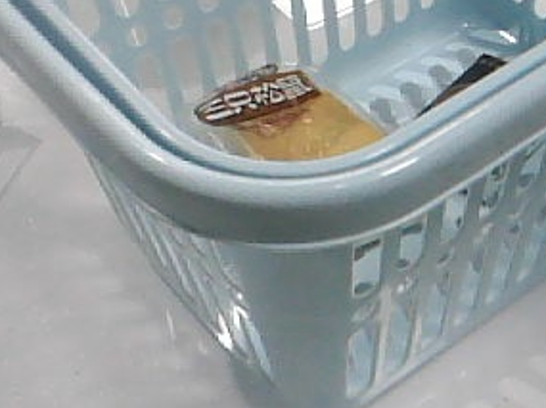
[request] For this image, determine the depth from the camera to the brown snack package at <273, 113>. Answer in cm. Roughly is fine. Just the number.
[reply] 43
